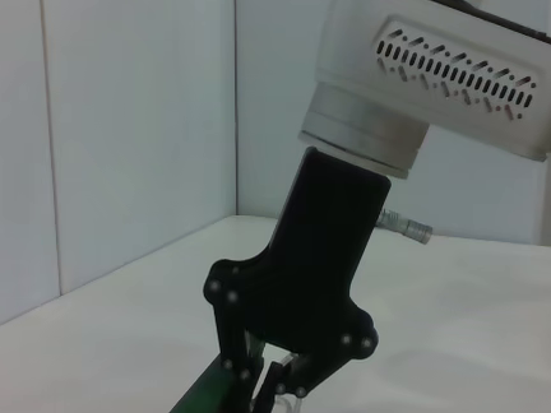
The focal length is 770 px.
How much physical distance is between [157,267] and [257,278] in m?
0.476

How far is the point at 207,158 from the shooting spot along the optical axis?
3.164ft

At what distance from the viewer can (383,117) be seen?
350mm

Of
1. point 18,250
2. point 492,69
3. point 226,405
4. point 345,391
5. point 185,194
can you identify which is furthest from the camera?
point 185,194

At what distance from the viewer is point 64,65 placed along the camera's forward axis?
0.688m

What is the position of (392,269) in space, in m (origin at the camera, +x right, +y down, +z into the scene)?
(0.123, 0.067, 0.832)

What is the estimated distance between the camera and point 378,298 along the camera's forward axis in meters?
0.743

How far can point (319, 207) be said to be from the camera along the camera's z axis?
0.362m

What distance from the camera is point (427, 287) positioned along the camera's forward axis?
30.59 inches

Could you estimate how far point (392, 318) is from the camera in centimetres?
69.5

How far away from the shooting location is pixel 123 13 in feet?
2.496

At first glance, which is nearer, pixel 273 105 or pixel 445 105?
pixel 445 105

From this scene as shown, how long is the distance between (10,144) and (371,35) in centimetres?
40.2

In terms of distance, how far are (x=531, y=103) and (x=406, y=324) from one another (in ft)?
1.254

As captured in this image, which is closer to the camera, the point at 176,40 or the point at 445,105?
the point at 445,105

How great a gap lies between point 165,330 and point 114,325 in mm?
48

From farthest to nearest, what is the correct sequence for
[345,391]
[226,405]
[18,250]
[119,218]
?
[119,218]
[18,250]
[345,391]
[226,405]

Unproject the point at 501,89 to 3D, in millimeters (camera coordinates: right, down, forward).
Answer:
(93, -48, 328)

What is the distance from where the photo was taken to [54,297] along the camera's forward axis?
2.368ft

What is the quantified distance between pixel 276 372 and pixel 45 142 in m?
0.371

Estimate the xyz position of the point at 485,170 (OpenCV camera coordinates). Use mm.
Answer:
(247, -43, 937)

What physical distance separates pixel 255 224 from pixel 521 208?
12.68 inches
